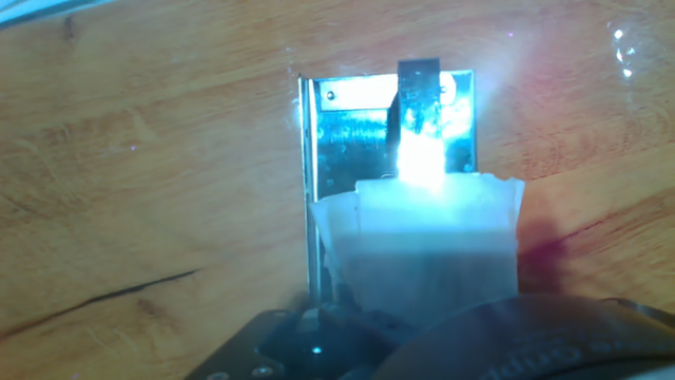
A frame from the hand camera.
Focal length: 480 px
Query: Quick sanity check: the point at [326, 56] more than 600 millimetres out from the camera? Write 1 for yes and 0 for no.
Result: 0
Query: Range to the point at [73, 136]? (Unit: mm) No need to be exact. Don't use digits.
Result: Two hundred eighty-two millimetres
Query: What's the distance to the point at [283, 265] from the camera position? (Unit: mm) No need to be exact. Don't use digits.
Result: Two hundred eighty-five millimetres
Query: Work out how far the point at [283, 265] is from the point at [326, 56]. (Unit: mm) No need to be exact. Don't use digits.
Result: One hundred twenty-seven millimetres
